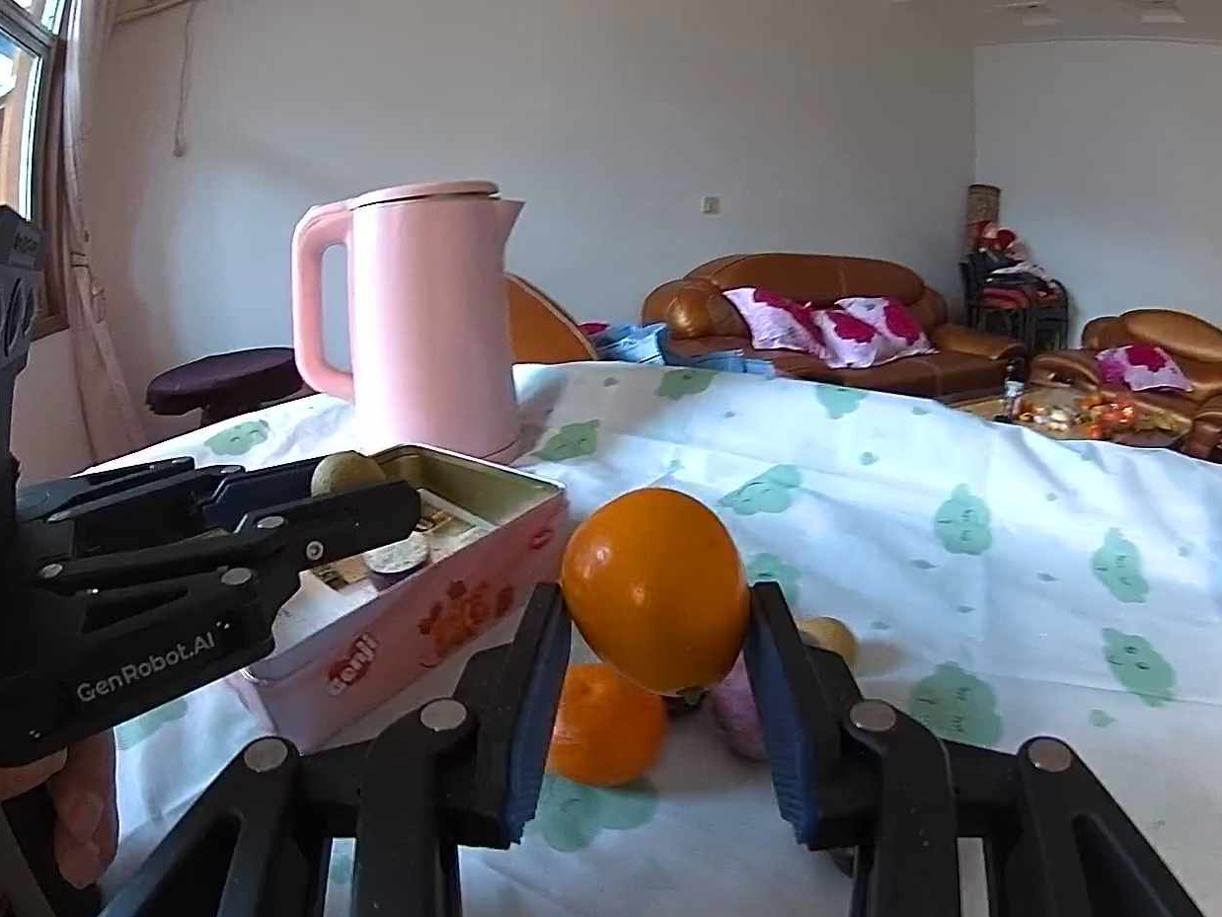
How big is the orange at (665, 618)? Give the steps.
Physical span ≈ 3.9 cm
Endpoints: (624, 494), (689, 689)
Span in the image = √((689 − 624)² + (689 − 494)²) = 206 px
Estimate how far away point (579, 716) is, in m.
0.185
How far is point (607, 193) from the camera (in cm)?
265.6
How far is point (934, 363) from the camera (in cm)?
276.9
